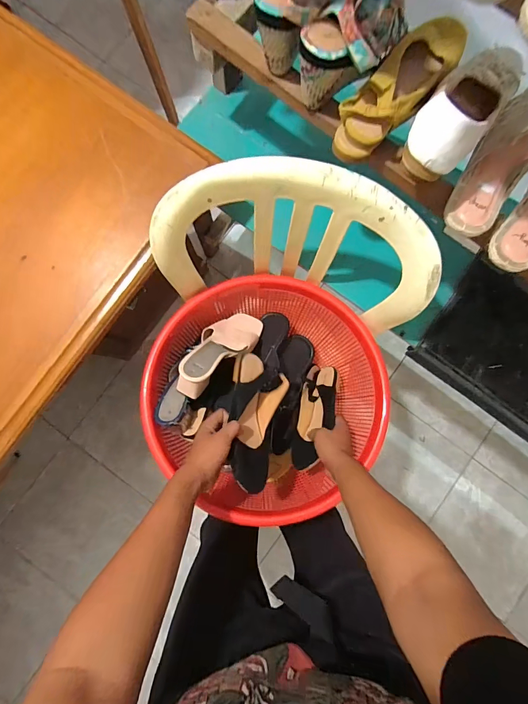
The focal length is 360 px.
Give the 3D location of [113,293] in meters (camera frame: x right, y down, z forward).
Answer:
(-0.236, -0.093, 0.563)

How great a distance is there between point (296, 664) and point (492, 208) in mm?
614

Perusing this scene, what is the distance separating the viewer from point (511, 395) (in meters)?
0.75

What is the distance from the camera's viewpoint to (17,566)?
1216 millimetres

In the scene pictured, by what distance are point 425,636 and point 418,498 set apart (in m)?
1.04

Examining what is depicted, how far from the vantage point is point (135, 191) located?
57.0 centimetres

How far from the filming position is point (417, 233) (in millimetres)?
483

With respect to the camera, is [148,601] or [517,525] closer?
[148,601]

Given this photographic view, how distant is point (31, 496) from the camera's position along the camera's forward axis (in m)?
1.23

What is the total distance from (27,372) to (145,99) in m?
1.43

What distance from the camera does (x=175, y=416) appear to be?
65.0 cm

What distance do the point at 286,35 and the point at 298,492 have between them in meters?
0.73

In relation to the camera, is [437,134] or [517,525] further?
[517,525]

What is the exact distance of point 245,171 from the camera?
0.48 m

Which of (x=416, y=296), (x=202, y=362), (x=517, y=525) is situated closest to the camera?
(x=416, y=296)

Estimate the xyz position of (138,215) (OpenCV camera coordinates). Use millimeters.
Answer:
(-200, -217, 572)

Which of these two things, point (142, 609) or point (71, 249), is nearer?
point (142, 609)

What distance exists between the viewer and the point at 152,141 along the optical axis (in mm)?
571

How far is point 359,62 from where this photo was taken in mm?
419

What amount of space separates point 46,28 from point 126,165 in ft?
4.08

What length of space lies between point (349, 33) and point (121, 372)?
113.0cm

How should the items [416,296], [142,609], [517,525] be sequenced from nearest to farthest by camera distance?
[142,609], [416,296], [517,525]

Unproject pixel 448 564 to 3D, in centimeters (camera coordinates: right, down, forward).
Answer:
(18.4, 21.2, 35.7)
